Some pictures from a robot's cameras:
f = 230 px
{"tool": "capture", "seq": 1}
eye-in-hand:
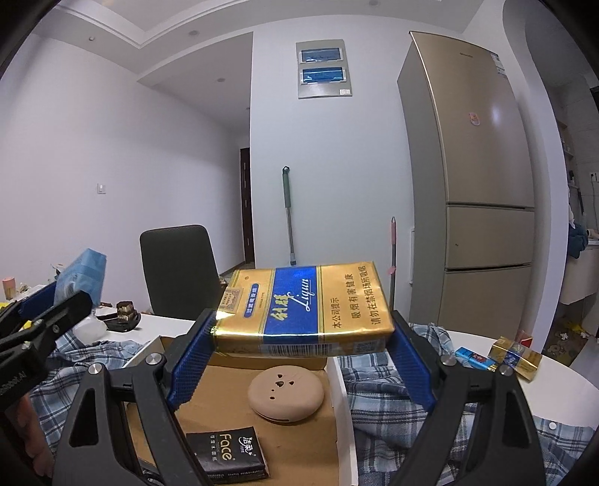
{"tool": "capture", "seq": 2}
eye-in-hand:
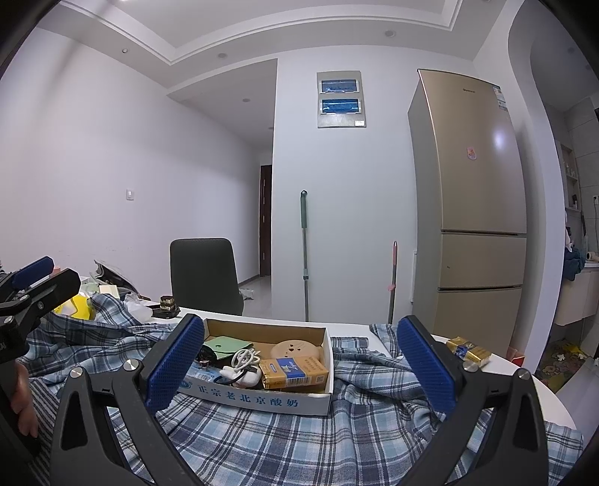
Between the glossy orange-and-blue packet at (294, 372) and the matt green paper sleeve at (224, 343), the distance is 6.1 in.
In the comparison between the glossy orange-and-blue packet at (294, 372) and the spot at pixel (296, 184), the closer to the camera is the glossy orange-and-blue packet at (294, 372).
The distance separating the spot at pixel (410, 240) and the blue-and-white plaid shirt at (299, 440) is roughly 53.4 in.
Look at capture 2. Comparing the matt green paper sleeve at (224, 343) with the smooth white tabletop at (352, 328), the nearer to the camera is the matt green paper sleeve.
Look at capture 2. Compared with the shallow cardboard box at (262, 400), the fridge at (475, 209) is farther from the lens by 21.4 in.
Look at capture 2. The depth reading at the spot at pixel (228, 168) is 126.1 in.
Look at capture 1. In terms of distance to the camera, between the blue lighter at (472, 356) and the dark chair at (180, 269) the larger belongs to the dark chair.
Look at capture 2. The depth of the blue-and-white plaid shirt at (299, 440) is 7.2 in.
